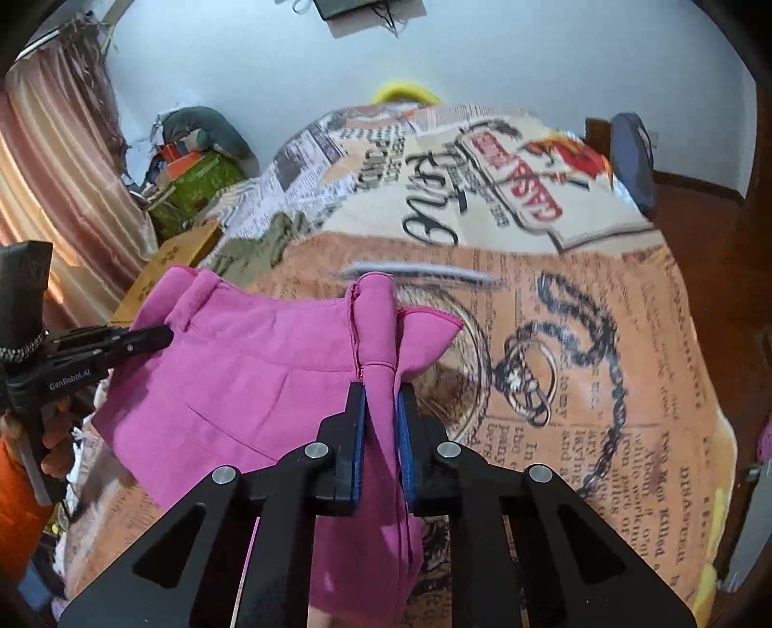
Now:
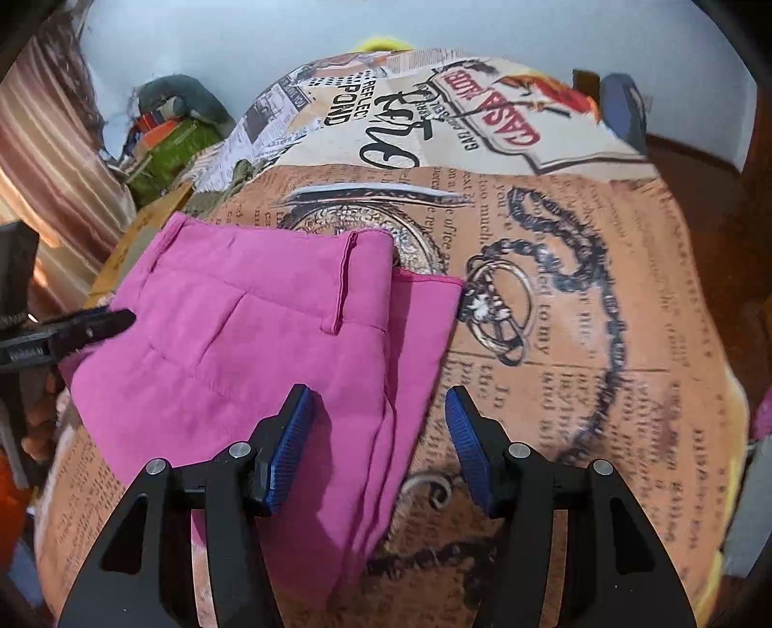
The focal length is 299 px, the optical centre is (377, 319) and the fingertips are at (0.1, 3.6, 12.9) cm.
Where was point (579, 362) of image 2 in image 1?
[590, 421]
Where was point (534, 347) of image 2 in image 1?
[555, 412]
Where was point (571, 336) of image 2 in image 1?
[584, 402]
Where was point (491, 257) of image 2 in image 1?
[523, 337]
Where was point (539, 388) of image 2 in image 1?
[559, 444]
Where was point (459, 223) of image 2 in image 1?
[498, 306]
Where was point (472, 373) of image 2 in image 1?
[508, 434]
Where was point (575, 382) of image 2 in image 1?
[586, 438]
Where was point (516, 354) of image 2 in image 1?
[541, 418]
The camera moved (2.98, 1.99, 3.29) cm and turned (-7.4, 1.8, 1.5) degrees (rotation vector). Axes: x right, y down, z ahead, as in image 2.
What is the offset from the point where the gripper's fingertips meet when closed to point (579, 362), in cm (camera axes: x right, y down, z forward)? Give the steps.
Match in image 1: (590, 421)
Lens distortion: too large to triangulate
Depth ≈ 11.4 cm
Right of the camera ≈ 9.3 cm
Down from the camera ≈ 1.9 cm
Offset = (right, down, depth) − fingertips = (9.3, 1.9, 11.4) − (0.1, 3.6, 12.9) = (9.2, -1.7, -1.5) cm
Would the fingertips close on that exact spot? no
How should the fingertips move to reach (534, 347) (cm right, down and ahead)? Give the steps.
Match in image 1: (555, 412)
Lens distortion: too large to triangulate
Depth ≈ 12.6 cm
Right of the camera ≈ 7.4 cm
Down from the camera ≈ 1.3 cm
Offset = (right, down, depth) − fingertips = (7.4, 1.3, 12.6) − (0.1, 3.6, 12.9) = (7.3, -2.3, -0.3) cm
Would the fingertips close on that exact spot? no
